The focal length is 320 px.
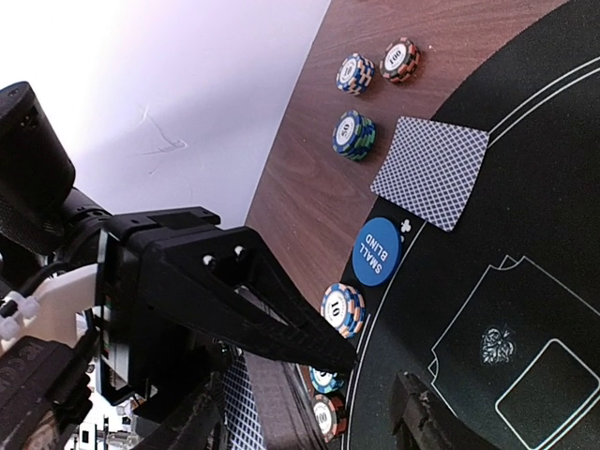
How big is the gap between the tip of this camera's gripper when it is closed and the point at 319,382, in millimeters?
154

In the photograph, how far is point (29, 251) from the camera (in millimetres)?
145

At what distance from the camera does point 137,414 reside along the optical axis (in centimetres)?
11.1

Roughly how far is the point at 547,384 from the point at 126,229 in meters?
0.184

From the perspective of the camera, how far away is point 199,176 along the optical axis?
53.1 centimetres

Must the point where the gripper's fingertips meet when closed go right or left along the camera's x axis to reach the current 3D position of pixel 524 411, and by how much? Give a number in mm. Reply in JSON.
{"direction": "right", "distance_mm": 98}

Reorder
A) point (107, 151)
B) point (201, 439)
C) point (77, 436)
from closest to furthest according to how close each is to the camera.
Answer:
point (201, 439) < point (107, 151) < point (77, 436)

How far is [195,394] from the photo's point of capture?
0.076 m

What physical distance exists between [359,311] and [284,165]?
0.255 metres

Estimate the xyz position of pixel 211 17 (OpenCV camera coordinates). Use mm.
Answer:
(-147, -324, 416)

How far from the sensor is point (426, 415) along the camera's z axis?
66 mm

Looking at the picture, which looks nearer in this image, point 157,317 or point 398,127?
point 157,317

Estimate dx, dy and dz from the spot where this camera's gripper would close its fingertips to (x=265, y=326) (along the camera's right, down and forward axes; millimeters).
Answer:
(-14, -21, 7)

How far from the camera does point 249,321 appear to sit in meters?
0.097

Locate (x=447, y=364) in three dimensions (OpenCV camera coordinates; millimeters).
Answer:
(78, 77, 150)

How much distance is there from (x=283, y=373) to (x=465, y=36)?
0.235 m

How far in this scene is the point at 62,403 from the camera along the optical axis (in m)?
0.061

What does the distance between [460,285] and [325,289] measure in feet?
0.452

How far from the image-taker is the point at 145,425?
111 millimetres

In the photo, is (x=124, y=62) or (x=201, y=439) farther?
(x=124, y=62)

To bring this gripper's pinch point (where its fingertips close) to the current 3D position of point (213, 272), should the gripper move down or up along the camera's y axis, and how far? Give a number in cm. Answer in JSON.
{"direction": "up", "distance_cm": 3.7}

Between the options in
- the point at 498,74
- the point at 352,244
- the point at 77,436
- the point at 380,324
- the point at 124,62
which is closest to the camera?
the point at 498,74

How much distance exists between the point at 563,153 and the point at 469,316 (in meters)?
0.096

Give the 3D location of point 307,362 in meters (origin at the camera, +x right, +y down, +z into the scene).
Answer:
(0.001, 0.047, 0.101)

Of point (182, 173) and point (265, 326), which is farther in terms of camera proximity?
point (182, 173)

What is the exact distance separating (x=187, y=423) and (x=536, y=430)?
143 millimetres

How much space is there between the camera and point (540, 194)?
12.4cm
